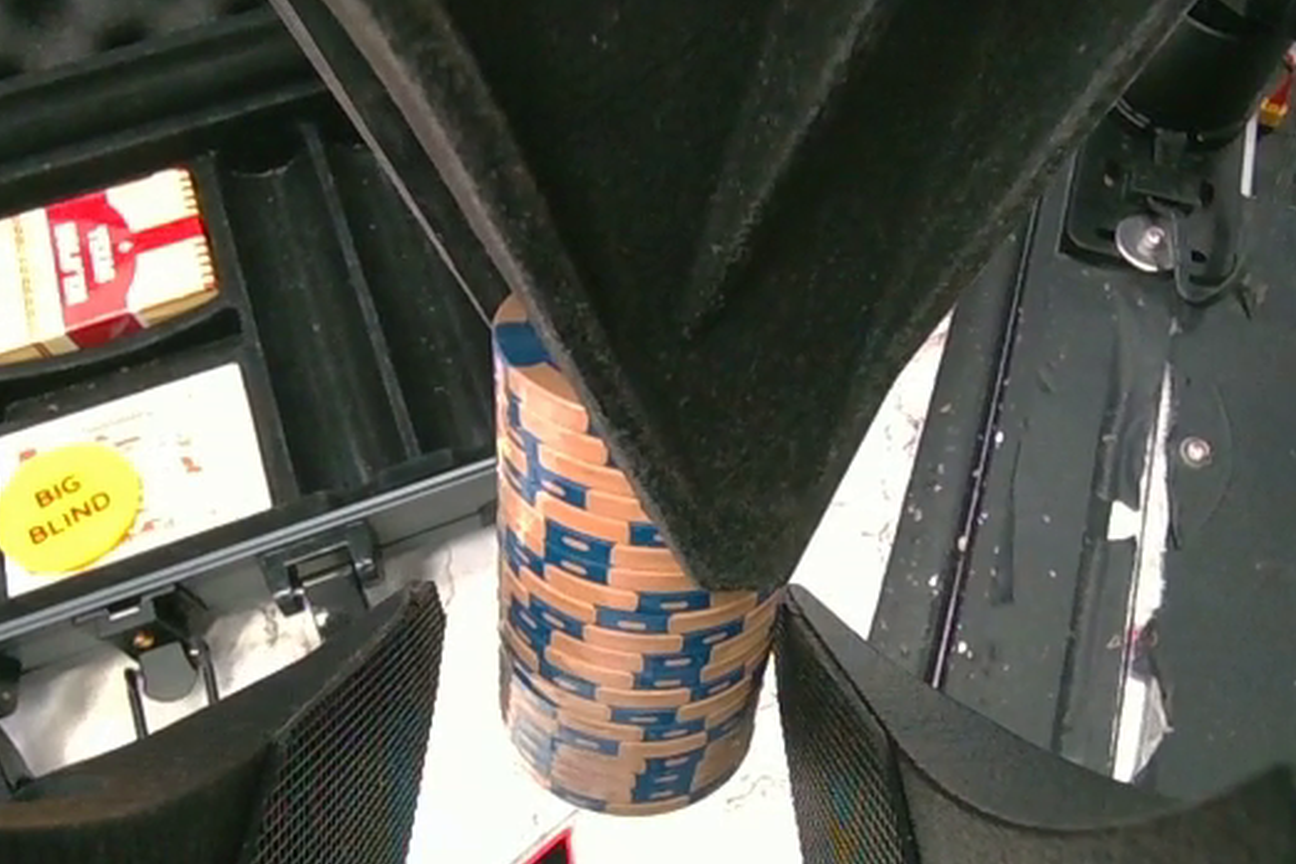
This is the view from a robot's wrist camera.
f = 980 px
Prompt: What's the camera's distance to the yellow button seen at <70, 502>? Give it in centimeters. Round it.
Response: 34 cm

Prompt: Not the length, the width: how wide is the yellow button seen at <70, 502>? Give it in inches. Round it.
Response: 2 in

